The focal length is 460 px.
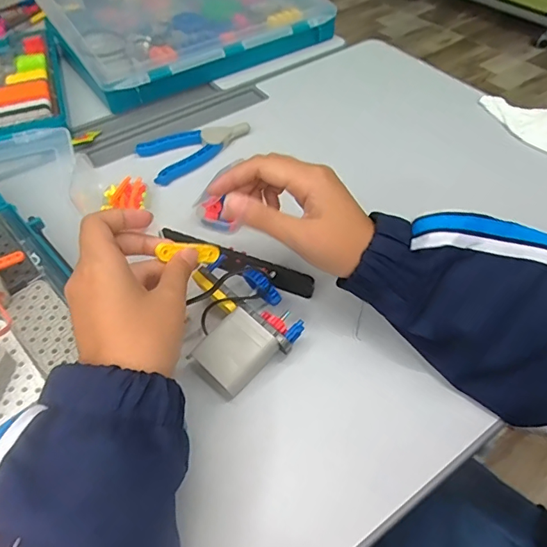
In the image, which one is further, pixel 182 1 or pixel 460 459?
pixel 182 1

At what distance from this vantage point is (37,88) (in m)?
0.555

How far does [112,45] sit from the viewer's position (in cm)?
61.1

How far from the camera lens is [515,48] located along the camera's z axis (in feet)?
6.264

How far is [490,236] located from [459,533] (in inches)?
10.96

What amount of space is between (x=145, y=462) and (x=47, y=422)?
2.04 inches

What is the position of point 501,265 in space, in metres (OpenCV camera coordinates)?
(0.154, -0.005, 0.313)

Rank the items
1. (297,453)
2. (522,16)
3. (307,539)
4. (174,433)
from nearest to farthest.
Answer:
1. (174,433)
2. (307,539)
3. (297,453)
4. (522,16)

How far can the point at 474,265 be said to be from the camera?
0.313 meters

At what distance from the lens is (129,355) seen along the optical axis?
0.250 m

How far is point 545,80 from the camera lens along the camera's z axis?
172.9 cm

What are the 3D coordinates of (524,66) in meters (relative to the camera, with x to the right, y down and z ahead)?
(1.000, -0.822, 1.843)

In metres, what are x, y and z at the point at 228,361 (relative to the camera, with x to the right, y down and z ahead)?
(-0.032, 0.063, 0.332)

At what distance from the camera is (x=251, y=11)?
67.9cm

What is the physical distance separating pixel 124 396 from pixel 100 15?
26.76 inches

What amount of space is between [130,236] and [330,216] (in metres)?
0.139

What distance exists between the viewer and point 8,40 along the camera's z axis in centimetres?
66.1

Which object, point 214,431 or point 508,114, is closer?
point 214,431

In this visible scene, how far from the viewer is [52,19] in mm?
631

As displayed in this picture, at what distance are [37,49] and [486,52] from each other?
74.04 inches

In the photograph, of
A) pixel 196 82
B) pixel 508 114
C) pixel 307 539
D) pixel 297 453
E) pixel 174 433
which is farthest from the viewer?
pixel 196 82

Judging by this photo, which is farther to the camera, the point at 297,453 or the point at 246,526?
the point at 297,453

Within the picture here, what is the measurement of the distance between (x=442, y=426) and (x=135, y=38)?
0.600 metres
